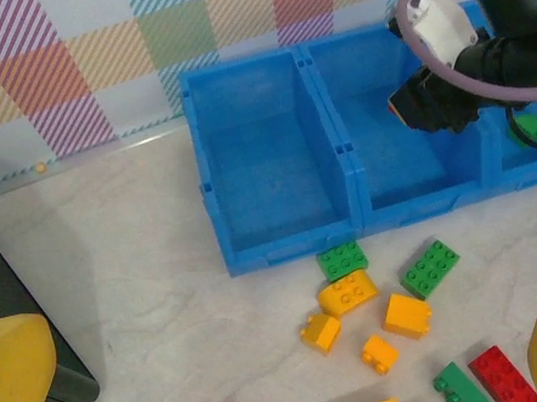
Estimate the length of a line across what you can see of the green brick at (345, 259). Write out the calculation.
Real size ~ 4.9 cm
Edges: (322, 269), (362, 252)
Size in pixels = sqrt((362 - 322)**2 + (269 - 252)**2) = 43 px
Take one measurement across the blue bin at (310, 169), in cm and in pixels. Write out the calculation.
Real size ~ 24.8 cm
Edges: (373, 26), (426, 218)
Size in pixels = sqrt((426 - 373)**2 + (218 - 26)**2) = 199 px
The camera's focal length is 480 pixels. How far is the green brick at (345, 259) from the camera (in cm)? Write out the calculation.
Distance = focal length * real size / size in pixels = 480 * 4.9 / 43 = 54.7 cm
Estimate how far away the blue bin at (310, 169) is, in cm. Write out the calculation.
Distance = focal length * real size / size in pixels = 480 * 24.8 / 199 = 59.8 cm
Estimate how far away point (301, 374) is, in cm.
48.5
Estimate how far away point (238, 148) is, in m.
0.647
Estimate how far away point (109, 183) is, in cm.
63.6
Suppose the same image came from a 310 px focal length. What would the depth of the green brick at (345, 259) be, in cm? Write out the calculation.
Distance = focal length * real size / size in pixels = 310 * 4.9 / 43 = 35.3 cm
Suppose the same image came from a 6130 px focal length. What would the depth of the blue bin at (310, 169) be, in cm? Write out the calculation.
Distance = focal length * real size / size in pixels = 6130 * 24.8 / 199 = 763.9 cm
